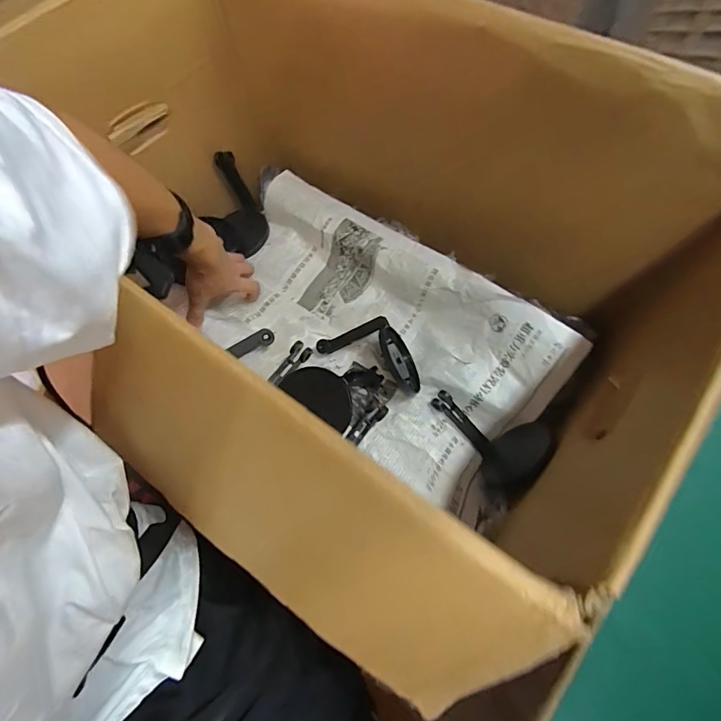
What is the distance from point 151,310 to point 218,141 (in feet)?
1.57

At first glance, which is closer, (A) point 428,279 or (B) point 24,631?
(B) point 24,631

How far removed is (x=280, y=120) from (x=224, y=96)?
8.2 centimetres

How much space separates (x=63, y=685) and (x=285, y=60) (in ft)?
2.15

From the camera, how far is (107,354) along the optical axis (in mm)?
310

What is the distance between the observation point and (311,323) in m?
0.66

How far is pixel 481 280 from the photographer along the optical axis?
1.829 feet

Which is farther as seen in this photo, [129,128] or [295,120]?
[295,120]

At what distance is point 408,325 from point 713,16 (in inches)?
41.98

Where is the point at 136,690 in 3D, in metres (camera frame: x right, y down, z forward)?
(-0.178, 0.263, 0.339)

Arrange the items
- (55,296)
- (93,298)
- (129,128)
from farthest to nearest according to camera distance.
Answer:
(129,128) → (93,298) → (55,296)

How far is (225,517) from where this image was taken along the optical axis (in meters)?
0.33

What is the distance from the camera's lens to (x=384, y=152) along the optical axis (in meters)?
0.64

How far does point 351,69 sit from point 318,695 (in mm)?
695

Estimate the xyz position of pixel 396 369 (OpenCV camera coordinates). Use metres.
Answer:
(0.048, 0.013, 0.574)

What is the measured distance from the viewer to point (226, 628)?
15.07 inches

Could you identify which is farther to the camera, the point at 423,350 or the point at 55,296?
the point at 423,350

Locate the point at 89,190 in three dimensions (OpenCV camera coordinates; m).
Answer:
(-0.159, -0.100, 0.250)

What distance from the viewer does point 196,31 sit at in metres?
0.50

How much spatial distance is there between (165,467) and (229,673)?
0.20m

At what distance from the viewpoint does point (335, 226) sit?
25.36 inches

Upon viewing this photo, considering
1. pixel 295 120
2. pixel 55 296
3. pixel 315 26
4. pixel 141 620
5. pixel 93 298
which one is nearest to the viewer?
pixel 55 296

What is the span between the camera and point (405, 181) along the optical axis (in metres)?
0.68
